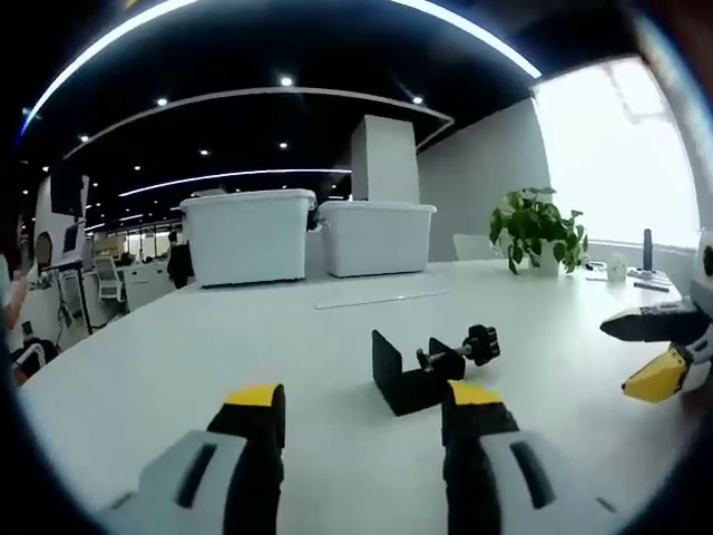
Q1. Does the leafy potted plant at (538, 229) appear deeper in the image than the knurled round knob at (482, 343)?
1. No
2. Yes
A1. 2

Q2. So how far away from us is the spot at pixel (457, 126) in this picture?
1. 3.0 metres
2. 5.3 metres
3. 16.3 metres
4. 9.3 metres
A2. 1

Q3. the depth at the spot at pixel (435, 166)?
1. 1.5 metres
2. 6.0 metres
3. 2.4 metres
4. 3.8 metres
A3. 4

Q4. what depth is the spot at pixel (191, 219) at
1. 0.3 metres
2. 0.5 metres
A4. 2

Q5. Depth-wise, the white desk at (223, 347) or the spot at pixel (420, 100): which comes first?
1. the white desk at (223, 347)
2. the spot at pixel (420, 100)
A5. 1

Q6. In this picture, how far from the camera is the spot at pixel (472, 256)?
1. 0.9 metres
2. 0.4 metres
3. 1.4 metres
4. 0.6 metres
A6. 3

